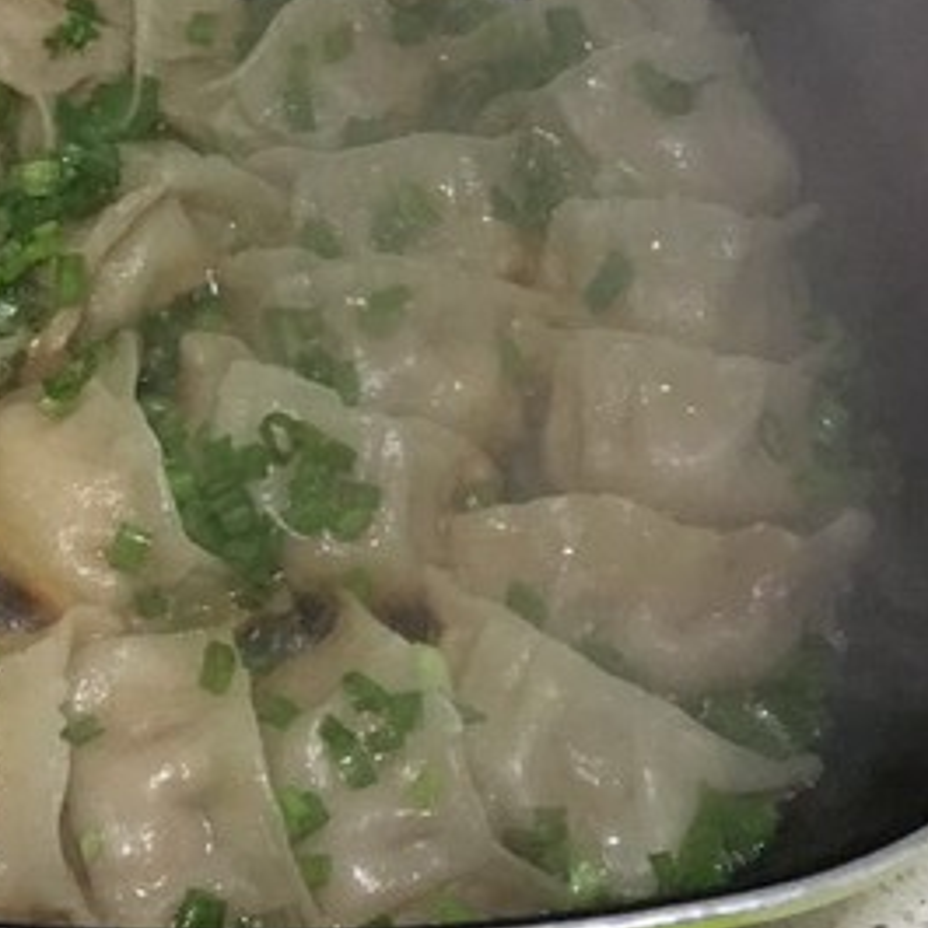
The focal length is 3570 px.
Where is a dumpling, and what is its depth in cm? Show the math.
Location: (656, 583)
Edge pixels: (442, 555), (831, 611)
Span in pixels = √((831 - 442)² + (611 - 555)²) = 393 px
True span ≈ 6.5 cm
Distance from the camera = focal length · true span / span in pixels = 3570 · 6.5 / 393 = 59.0 cm
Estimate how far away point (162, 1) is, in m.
0.674
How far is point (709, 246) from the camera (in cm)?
62.5
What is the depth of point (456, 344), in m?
0.622
